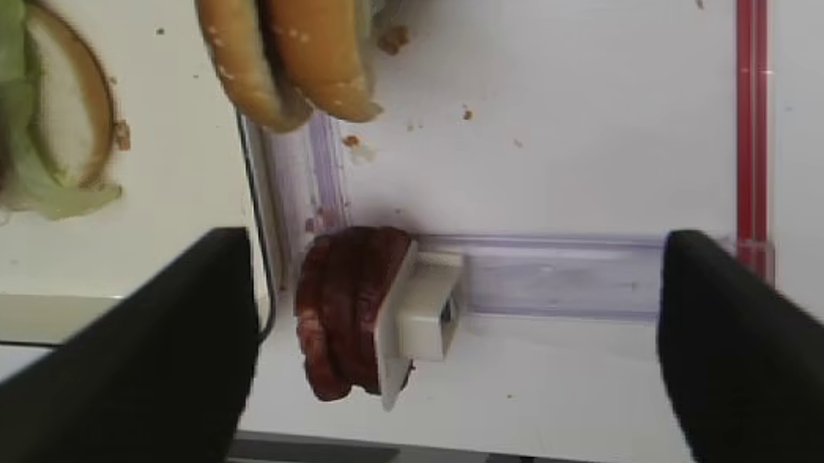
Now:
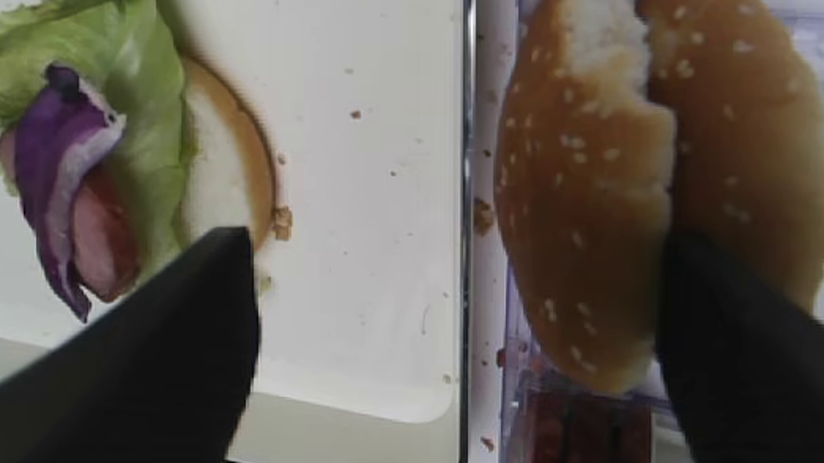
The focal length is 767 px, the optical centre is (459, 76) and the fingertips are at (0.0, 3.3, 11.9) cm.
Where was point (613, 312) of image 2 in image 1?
[228, 25]
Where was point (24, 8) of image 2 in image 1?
out of view
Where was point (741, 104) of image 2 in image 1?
out of view
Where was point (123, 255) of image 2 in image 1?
out of view
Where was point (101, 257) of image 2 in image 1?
out of view
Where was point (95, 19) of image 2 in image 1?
out of view
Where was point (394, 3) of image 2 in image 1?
out of view
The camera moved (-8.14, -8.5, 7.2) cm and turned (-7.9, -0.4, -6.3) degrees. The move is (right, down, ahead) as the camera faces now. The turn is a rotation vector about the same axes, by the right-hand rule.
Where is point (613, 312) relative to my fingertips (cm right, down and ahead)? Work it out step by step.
Match in image 1: (228, 25)
Lens distortion: small
Without the rotation = (228, 25) rotated by (7.9, 0.4, 6.3) degrees = (242, -108)
Shift in y = -108 - 312 = -420 px
Pixels from centre = -108 - 76 = -184 px
Depth = (focal length * move down - pixels from centre * move ahead) / shift = (767 * (-8.5) - (-184) * 7.2) / (-420) = (-6519.5 - (-1324.8)) / (-420) = -5194.7 / (-420) = 12.4 cm
Right of the camera = (x - centre x) * depth / focal length = (613 - 459) * 12.4 / 767 = 2.5 cm
Down from the camera = (y - centre y) * depth / focal length = (312 - 76) * 12.4 / 767 = 3.8 cm
From the fingertips = (right, down, depth) - fingertips = (2.5, 3.8, 12.4) - (0.0, 3.3, 11.9) = (2.5, 0.5, 0.5) cm
Between the fingers? maybe
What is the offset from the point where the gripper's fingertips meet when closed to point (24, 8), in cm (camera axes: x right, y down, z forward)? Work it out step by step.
Match in image 1: out of view, so can't triangulate
Depth by eye ~ 20.6 cm
Right of the camera = (x - centre x) * depth / focal length = (24 - 459) * 20.6 / 767 = -11.7 cm
Down from the camera = (y - centre y) * depth / focal length = (8 - 76) * 20.6 / 767 = -1.8 cm
From the fingertips = (right, down, depth) - fingertips = (-11.7, -1.8, 20.6) - (0.0, 3.3, 11.9) = (-11.7, -5.1, 8.7) cm
Between the fingers? no
